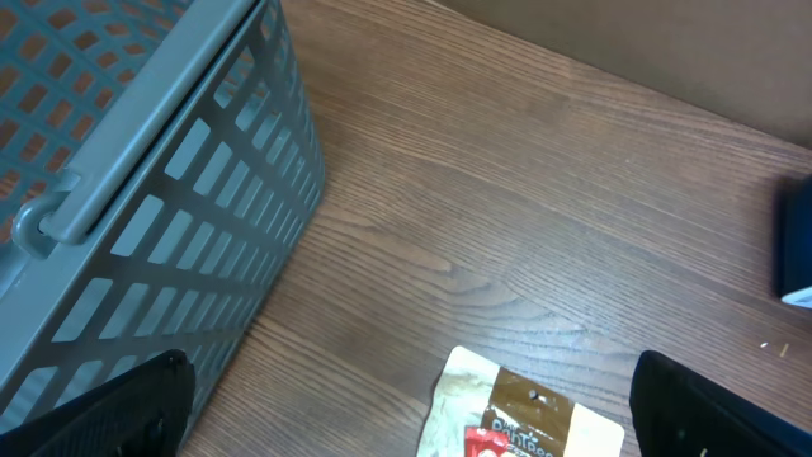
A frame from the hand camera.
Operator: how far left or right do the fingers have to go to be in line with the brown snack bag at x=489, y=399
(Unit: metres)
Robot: 0.069 m to the right
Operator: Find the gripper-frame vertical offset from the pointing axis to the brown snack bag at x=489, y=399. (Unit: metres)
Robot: 0.208 m down
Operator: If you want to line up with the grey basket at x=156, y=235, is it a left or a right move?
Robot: Left
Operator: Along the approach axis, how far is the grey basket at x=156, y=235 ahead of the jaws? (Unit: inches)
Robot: Roughly 3.7 in
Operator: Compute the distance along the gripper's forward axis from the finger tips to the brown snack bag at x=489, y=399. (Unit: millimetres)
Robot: Roughly 177 mm
